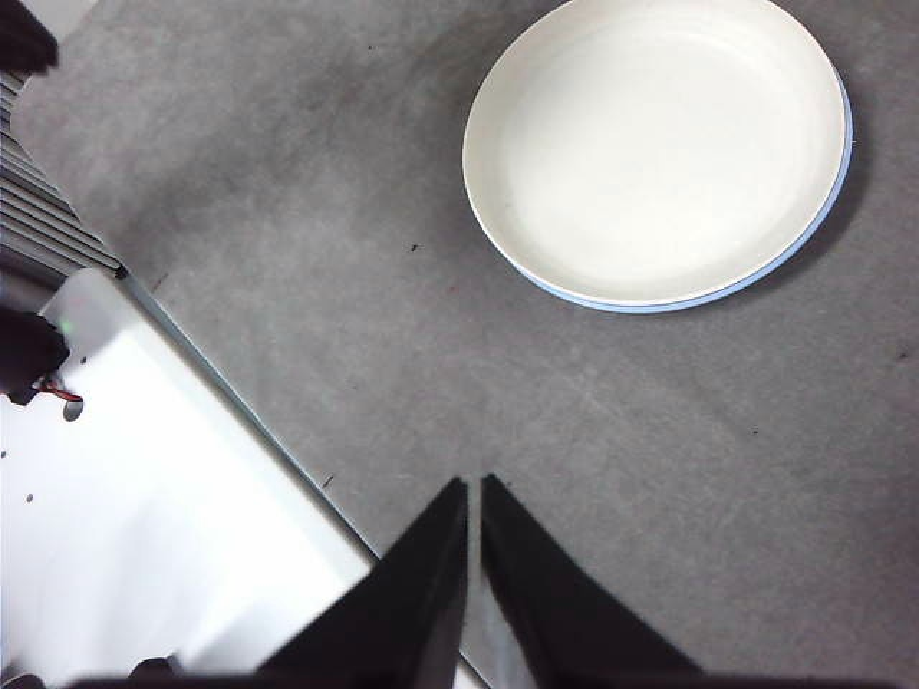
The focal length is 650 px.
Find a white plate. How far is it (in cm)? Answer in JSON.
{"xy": [658, 144], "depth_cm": 37.8}
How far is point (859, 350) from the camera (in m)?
0.31
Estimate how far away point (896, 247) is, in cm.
32.3
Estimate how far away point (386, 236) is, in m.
0.43
